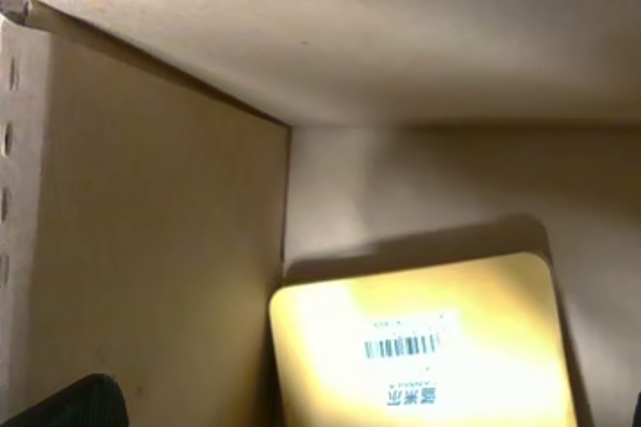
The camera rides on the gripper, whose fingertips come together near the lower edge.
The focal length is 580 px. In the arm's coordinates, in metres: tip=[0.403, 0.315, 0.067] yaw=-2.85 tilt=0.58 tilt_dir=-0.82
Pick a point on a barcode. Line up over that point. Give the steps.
Barcode: pixel (402, 347)
Spot straight below the gripper: (436, 361)
Offset right in the picture ~ -0.009 m
Offset up in the picture ~ 0.004 m
Picture right, in the arm's axes = (cos(yaw), sin(yaw)) = (cos(-2.85), sin(-2.85)) = (-0.958, -0.287)
Picture up, in the arm's axes = (-sin(yaw), cos(yaw)) = (0.287, -0.958)
Move = offset right * picture right + offset up * picture up = -0.009 * (-0.958, -0.287) + 0.004 * (0.287, -0.958) = (0.010, -0.001) m
Target = tip + move = (0.403, 0.315) + (0.010, -0.001) = (0.413, 0.314) m
Length of the move = sqrt(0.010**2 + (-0.001)**2) = 0.010 m
Already lined up (within 0.02 m)? 0.010 < 0.02, so yes
